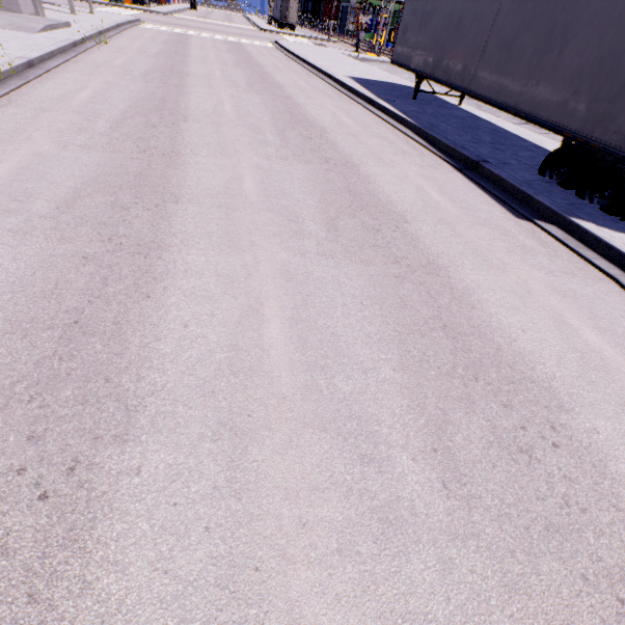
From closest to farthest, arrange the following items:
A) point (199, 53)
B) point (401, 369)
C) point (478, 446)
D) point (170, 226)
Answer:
1. point (478, 446)
2. point (401, 369)
3. point (170, 226)
4. point (199, 53)

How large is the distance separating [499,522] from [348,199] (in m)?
5.12

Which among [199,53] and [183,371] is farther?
[199,53]

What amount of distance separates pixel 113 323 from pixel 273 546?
2363mm

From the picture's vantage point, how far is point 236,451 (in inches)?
94.9

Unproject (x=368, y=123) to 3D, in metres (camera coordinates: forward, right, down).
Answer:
(10.88, 1.84, -6.29)

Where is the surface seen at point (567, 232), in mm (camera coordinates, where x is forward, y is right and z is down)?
(6130, 4705, -1493)

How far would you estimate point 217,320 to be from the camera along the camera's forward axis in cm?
334

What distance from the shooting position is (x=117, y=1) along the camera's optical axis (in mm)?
37837

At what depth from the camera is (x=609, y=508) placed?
2493 mm

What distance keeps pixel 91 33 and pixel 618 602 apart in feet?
79.6

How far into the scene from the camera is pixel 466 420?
288cm

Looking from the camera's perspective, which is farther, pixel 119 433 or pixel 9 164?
pixel 9 164

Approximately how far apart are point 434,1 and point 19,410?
17.3 meters

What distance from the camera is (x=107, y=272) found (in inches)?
143

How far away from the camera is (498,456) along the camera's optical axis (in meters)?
2.68

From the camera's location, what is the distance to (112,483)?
7.05 feet

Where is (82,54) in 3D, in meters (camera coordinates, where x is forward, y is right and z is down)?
(12.98, -9.19, -10.32)

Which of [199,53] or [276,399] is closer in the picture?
[276,399]

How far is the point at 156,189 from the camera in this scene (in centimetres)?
526

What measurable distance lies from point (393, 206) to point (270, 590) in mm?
5746

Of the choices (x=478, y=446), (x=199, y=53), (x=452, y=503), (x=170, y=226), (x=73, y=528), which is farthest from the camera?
(x=199, y=53)

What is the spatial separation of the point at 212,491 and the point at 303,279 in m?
2.48
